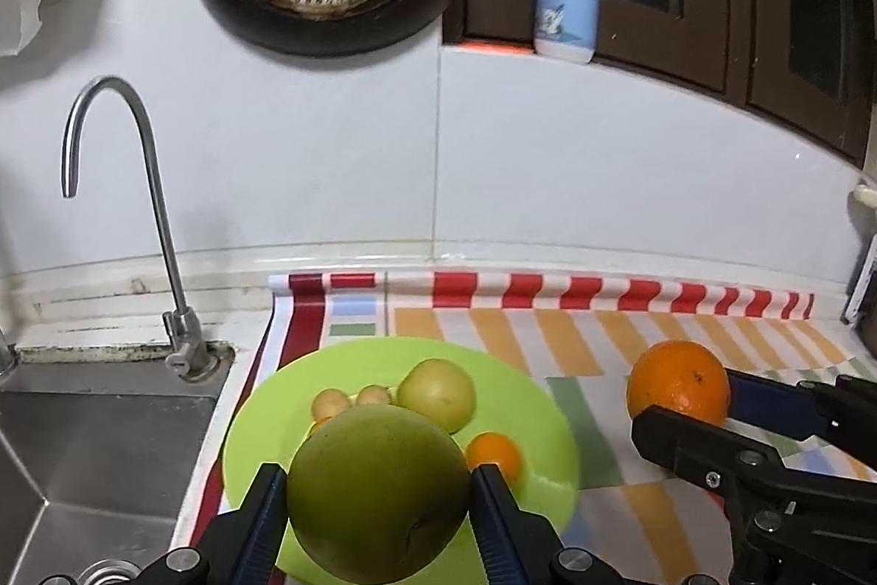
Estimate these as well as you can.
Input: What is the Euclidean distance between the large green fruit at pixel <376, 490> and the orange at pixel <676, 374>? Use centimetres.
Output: 10.7 cm
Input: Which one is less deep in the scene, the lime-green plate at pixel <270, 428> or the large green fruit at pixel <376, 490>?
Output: the large green fruit
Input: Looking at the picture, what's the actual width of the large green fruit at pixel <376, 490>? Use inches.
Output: 1.8 in
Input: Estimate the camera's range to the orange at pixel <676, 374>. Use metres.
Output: 0.128 m
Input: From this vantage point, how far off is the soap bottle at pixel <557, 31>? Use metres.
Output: 0.308 m
